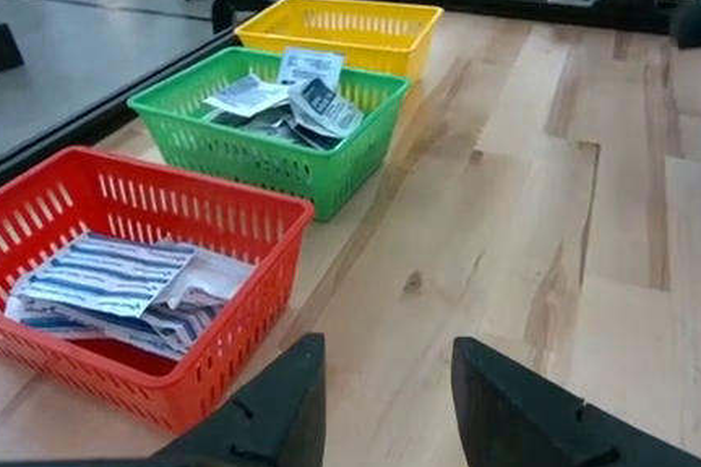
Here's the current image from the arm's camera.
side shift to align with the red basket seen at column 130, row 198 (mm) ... left 128
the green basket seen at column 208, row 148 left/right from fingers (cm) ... left 9.7
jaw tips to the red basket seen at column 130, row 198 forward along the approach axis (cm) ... 18.5
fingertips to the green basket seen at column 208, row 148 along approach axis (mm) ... 240
